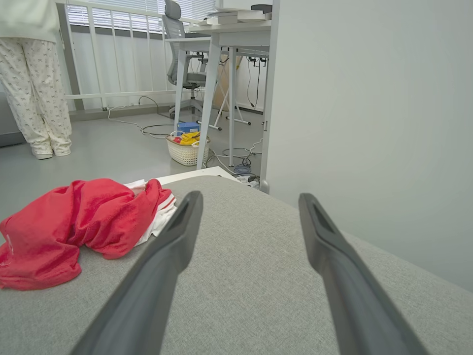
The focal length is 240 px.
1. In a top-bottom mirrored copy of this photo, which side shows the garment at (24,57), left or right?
left
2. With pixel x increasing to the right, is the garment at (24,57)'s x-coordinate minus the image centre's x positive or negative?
negative
